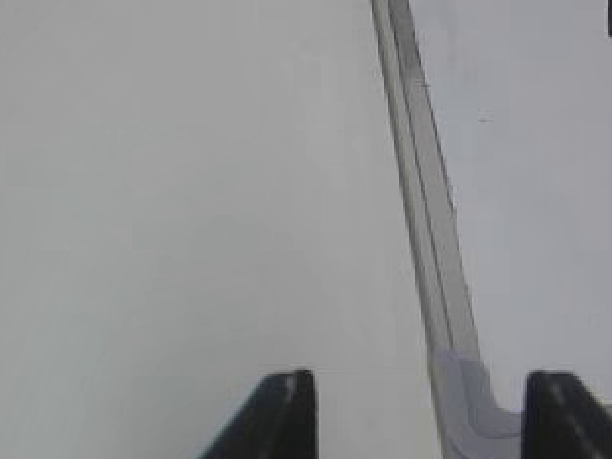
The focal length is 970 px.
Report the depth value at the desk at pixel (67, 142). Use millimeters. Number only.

474

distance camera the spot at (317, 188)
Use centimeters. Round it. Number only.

44

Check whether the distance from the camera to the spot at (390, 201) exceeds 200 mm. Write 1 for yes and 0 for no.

1

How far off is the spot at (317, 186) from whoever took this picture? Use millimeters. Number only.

440

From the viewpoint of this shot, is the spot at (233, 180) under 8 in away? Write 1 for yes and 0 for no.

0

